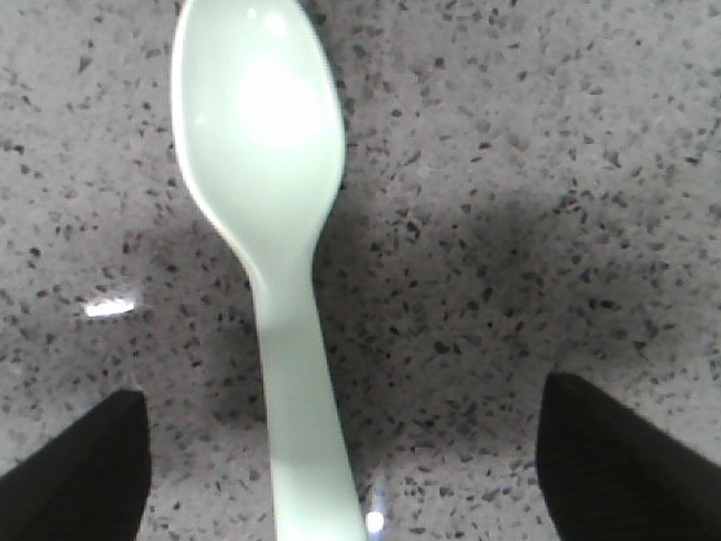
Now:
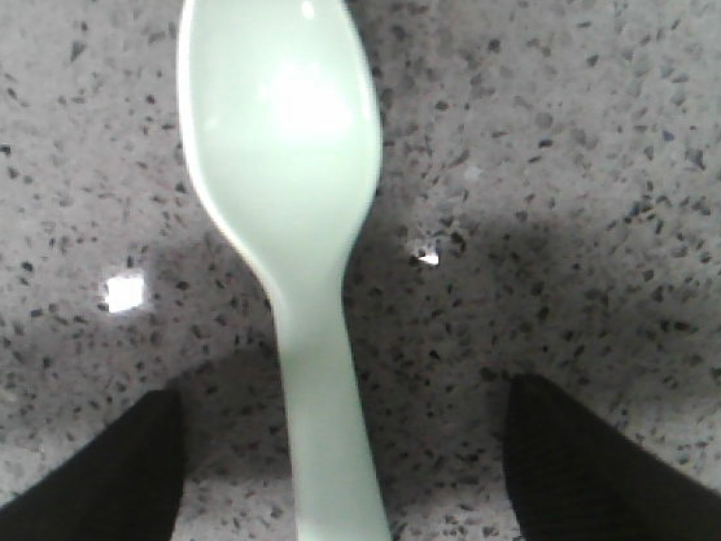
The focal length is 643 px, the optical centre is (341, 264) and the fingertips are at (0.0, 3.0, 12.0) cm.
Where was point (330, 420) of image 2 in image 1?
[302, 386]
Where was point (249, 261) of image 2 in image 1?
[232, 245]
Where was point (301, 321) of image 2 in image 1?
[277, 298]
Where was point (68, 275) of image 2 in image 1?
[71, 260]
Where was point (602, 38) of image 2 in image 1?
[529, 57]
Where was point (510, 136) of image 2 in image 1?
[455, 139]
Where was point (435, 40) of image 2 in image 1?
[389, 58]
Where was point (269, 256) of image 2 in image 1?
[249, 240]
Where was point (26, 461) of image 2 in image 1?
[28, 429]
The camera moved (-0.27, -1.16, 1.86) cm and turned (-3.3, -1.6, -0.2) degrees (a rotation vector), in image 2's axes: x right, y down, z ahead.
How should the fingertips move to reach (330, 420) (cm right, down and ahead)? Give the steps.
Same point in image 1: (302, 386)
Lens distortion: small
Without the rotation = (302, 386) rotated by (3.3, 1.6, 0.2) degrees = (320, 348)
Disparity in y = 348 - 420 = -72 px
Pixels from centre = 348 - 264 = 84 px
Depth = (focal length · move down - pixels from centre · move ahead) / disparity = (643 · (-1.16) - 84 · 1.86) / (-72) = (-745.88 - 156.24) / (-72) = -902.12 / (-72) = 12.5 cm
Right of the camera = (x - centre x) · depth / focal length = (330 - 341) · 12.5 / 643 = -0.2 cm
Down from the camera = (y - centre y) · depth / focal length = (420 - 264) · 12.5 / 643 = 3.0 cm
Offset = (right, down, depth) - fingertips = (-0.2, 3.0, 12.5) - (0.0, 3.0, 12.0) = (-0.2, 0.0, 0.5) cm
If I closed now, would that point be between the fingertips? yes
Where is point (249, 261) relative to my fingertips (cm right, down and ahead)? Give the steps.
Same point in image 1: (232, 245)
Lens distortion: small
Without the rotation = (232, 245) rotated by (3.3, 1.6, 0.2) degrees = (250, 208)
Disparity in y = 208 - 261 = -53 px
Pixels from centre = 208 - 264 = -56 px
Depth = (focal length · move down - pixels from centre · move ahead) / disparity = (643 · (-1.16) - (-56) · 1.86) / (-53) = (-745.88 - (-104.16)) / (-53) = -641.72 / (-53) = 12.1 cm
Right of the camera = (x - centre x) · depth / focal length = (249 - 341) · 12.1 / 643 = -1.7 cm
Down from the camera = (y - centre y) · depth / focal length = (261 - 264) · 12.1 / 643 = -0.1 cm
Offset = (right, down, depth) - fingertips = (-1.7, -0.1, 12.1) - (0.0, 3.0, 12.0) = (-1.7, -3.1, 0.1) cm
If I closed now, would that point be between the fingertips? no
